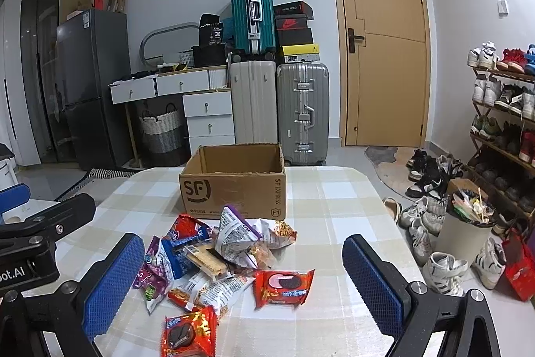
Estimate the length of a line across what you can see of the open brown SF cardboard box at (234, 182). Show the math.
True span ~ 19.8 cm
Edge pixels: (179, 182), (286, 182)
Span in the image = 286 - 179 = 107 px
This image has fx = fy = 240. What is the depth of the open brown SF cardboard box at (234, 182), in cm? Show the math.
Distance from the camera = focal length * true span / span in the image = 240 * 19.8 / 107 = 44.4 cm
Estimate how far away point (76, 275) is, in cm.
33.1
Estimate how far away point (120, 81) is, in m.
1.616
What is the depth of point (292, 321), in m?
0.254
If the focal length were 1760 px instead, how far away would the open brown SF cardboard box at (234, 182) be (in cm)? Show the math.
Distance from the camera = focal length * true span / span in the image = 1760 * 19.8 / 107 = 325.7 cm
